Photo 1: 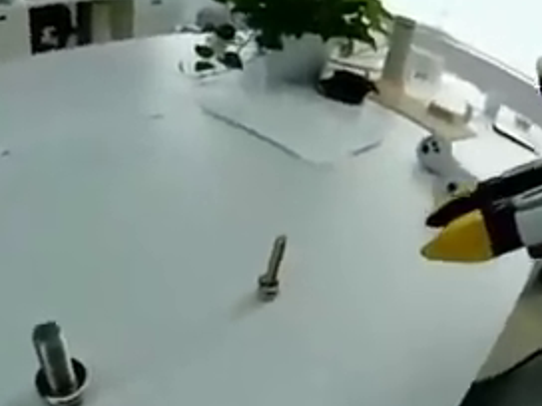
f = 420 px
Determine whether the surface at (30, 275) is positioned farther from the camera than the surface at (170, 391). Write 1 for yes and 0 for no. 1
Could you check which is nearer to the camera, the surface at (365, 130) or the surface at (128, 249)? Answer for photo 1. The surface at (128, 249).
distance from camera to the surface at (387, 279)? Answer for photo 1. 423 mm.
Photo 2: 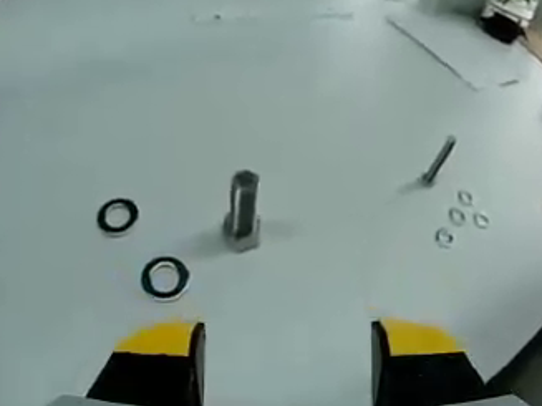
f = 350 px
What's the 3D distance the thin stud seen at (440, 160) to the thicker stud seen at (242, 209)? 198 mm.
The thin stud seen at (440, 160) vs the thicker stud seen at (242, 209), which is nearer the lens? The thicker stud.
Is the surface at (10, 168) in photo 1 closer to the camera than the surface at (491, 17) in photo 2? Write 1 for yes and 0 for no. 1
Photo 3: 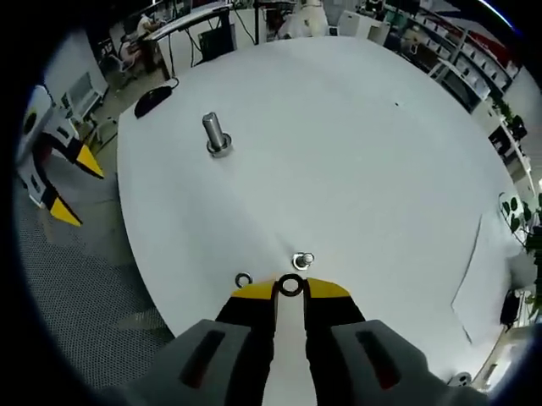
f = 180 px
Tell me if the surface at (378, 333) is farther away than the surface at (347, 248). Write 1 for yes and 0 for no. 0
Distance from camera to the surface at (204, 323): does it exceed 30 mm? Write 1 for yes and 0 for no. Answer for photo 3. 1
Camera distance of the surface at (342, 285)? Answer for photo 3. 181 mm.
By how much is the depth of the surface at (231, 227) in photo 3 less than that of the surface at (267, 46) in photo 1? 626 mm.
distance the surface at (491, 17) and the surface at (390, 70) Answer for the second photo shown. 530 mm.
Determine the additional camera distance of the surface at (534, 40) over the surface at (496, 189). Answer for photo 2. 426 mm.
